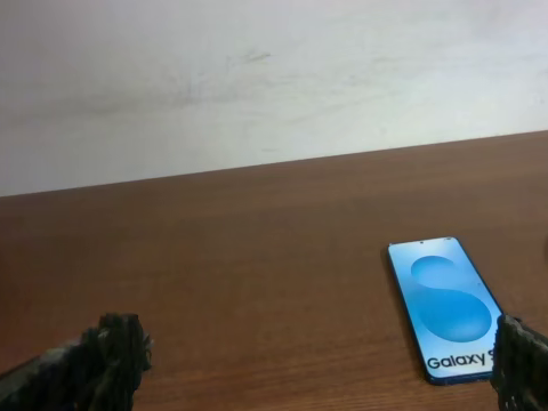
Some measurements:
The left/right gap between the gripper fingers and the phone @ column 453, row 309 measures 10.8 centimeters right.
